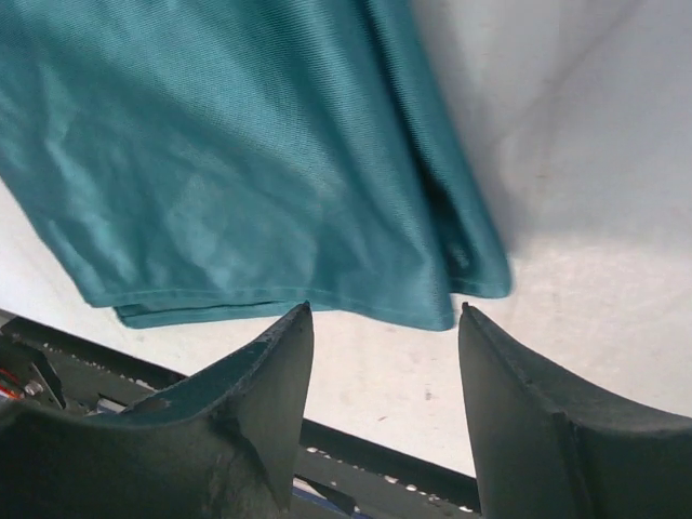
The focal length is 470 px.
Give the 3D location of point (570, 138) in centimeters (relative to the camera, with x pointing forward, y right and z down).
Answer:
(13.1, 6.6, -3.6)

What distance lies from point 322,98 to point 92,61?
10.3 centimetres

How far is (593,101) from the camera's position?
0.404 ft

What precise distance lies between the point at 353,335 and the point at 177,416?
0.158 metres

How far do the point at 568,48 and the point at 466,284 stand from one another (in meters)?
0.084

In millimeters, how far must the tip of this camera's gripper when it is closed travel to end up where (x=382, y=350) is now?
76

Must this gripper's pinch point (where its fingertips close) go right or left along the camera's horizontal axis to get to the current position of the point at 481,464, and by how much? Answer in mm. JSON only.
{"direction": "right", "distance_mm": 20}

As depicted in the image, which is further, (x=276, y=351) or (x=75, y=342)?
(x=75, y=342)

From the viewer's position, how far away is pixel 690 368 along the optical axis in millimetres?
153

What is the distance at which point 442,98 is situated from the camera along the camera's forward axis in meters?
0.142

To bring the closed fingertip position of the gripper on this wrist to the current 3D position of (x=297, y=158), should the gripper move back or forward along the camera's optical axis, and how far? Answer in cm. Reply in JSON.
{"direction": "forward", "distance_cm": 2.3}

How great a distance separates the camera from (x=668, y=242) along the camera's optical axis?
13.4 centimetres

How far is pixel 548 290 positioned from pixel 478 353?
6.5 cm

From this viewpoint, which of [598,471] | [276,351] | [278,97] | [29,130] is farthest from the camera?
[29,130]

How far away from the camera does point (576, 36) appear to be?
11.7 centimetres

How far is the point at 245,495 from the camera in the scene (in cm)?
8.0

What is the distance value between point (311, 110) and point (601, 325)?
127mm

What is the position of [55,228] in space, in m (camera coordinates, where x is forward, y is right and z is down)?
(0.279, -0.163, -0.017)

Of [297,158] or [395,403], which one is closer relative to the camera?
[297,158]

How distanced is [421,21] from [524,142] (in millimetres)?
47

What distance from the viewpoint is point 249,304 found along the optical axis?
23.8cm

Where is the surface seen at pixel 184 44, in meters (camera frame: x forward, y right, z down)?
(0.168, -0.056, -0.075)

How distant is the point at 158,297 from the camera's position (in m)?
0.271

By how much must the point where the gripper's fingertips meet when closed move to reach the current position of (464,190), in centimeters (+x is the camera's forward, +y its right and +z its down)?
(0.0, 2.6, -3.9)

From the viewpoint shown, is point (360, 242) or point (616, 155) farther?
point (360, 242)

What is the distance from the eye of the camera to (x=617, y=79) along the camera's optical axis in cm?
11.7

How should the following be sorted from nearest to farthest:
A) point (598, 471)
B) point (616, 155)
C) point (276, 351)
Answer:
point (598, 471) → point (276, 351) → point (616, 155)
